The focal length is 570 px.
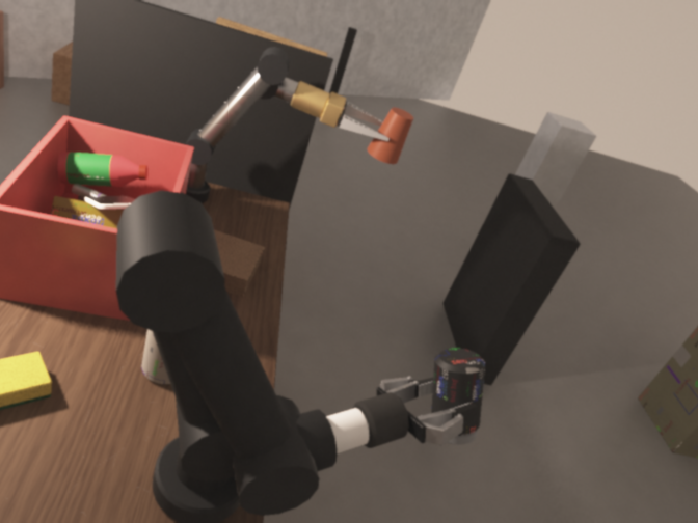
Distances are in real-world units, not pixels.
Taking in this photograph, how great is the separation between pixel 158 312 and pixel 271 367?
1.613 ft

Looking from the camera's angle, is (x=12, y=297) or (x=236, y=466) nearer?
(x=236, y=466)

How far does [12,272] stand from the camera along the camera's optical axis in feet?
2.868

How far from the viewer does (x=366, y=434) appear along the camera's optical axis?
2.317ft

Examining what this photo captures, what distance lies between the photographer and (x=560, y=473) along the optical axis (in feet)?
6.236

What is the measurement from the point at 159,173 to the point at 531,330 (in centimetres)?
192.1

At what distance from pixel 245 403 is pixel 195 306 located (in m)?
0.135

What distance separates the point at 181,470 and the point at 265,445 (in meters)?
0.152

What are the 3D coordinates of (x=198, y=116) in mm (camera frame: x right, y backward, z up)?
(-378, -1414, 365)

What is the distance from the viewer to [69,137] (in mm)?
1134

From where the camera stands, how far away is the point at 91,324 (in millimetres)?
916

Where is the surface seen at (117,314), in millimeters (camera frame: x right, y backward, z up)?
(-389, -941, -90)

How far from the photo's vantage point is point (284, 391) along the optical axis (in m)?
1.807

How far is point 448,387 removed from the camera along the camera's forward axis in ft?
2.515

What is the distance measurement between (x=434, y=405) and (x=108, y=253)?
0.544 meters

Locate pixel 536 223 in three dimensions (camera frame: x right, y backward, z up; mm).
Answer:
(624, -1923, 126)

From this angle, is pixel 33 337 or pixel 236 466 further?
pixel 33 337

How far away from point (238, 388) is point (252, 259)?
59.0 centimetres

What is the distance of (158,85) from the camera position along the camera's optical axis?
1367 millimetres

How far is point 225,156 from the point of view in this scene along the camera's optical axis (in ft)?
4.841
